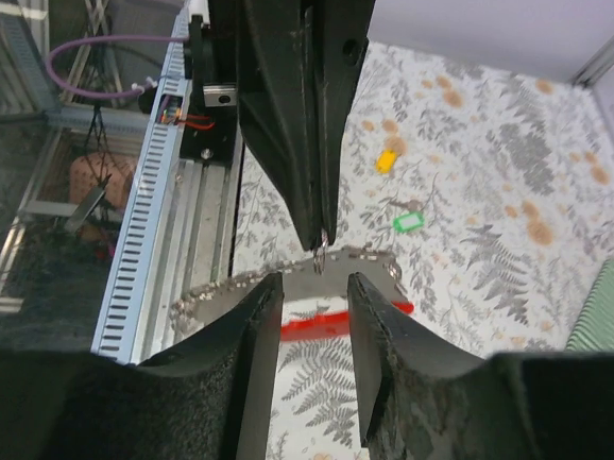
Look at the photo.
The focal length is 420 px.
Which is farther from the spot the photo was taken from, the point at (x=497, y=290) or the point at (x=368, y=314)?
the point at (x=497, y=290)

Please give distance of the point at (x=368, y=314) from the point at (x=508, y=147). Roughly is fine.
722mm

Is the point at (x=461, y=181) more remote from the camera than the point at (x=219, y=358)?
yes

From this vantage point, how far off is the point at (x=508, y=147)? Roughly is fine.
720mm

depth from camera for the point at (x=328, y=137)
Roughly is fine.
170mm

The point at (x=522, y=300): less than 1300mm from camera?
yes

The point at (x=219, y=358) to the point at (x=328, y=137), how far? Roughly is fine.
115mm

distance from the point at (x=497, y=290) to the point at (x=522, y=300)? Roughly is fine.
39mm

